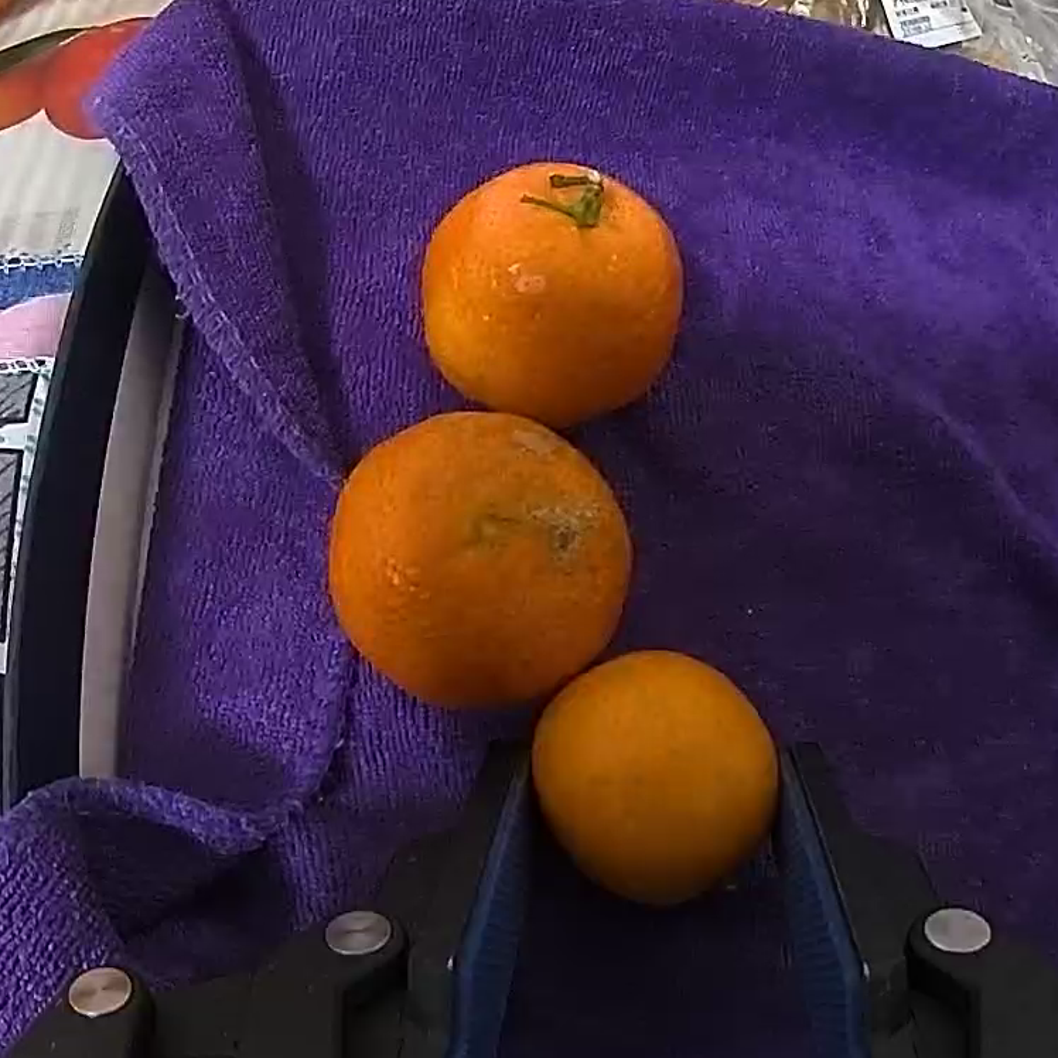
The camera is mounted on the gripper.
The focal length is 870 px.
Q: I want to know how far the large orange at pixel (474, 538) is from the camera. (in inches)
A: 4.2
Q: the large orange at pixel (474, 538) how wide
(in inches)
A: 1.6
Q: How far is the large orange at pixel (474, 538) from the purple towel at pixel (922, 480) in inches?
A: 3.7
Q: the depth at the purple towel in inches?
A: 6.4
